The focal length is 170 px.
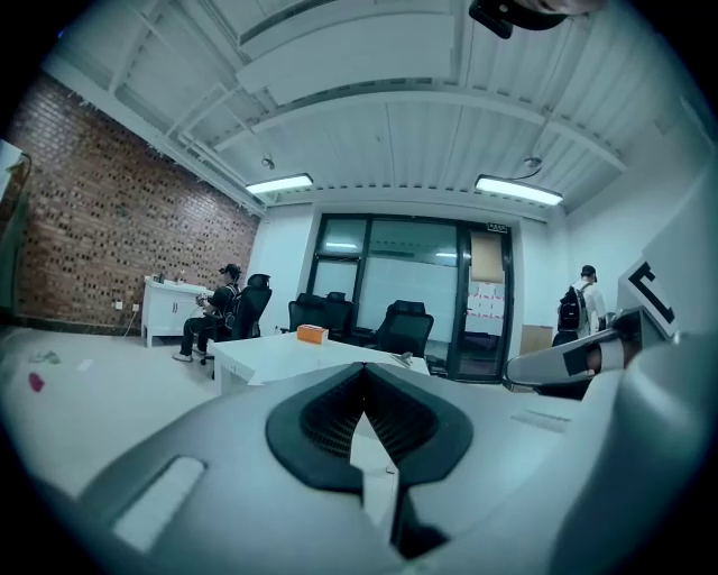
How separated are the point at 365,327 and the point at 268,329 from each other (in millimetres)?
1680

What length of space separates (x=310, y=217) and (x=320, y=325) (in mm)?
1919

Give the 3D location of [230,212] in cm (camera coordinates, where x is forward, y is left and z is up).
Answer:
(243.9, 231.4, 123.6)

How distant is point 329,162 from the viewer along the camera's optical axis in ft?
6.85

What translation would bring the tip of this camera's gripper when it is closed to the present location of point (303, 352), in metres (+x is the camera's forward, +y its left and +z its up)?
(0.563, 0.254, -0.246)

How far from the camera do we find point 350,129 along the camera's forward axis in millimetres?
1532

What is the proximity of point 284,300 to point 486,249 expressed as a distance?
11.334 feet

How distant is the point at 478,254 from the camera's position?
2.40 m

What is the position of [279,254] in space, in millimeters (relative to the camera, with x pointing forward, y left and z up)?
(2847, 1457, 504)

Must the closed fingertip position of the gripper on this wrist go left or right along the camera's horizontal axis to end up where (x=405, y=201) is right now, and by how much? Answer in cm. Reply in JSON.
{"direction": "right", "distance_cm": 67.7}

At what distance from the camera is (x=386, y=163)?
199.8 centimetres

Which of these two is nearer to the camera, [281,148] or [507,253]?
[281,148]

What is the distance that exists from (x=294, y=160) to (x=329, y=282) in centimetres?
201.9

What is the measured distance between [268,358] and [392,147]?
236.6 centimetres

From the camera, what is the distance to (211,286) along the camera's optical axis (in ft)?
7.48

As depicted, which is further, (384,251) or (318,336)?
(384,251)

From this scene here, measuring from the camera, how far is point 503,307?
2193mm

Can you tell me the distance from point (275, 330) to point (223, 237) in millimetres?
1859

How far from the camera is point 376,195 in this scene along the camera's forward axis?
99.40 inches

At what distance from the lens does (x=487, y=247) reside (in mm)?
2384

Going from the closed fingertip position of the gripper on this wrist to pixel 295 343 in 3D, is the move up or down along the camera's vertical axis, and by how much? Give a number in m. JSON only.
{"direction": "down", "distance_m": 0.251}

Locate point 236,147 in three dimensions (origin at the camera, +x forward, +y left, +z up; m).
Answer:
(1.703, 1.793, 1.937)

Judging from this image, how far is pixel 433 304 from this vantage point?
2.48 meters

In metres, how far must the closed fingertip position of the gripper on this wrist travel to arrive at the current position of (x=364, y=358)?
0.68

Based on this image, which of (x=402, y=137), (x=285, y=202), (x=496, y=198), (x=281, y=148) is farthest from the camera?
(x=285, y=202)

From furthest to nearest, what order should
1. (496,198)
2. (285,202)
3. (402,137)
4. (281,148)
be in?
(285,202), (496,198), (281,148), (402,137)

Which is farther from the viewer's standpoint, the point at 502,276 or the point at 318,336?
the point at 502,276
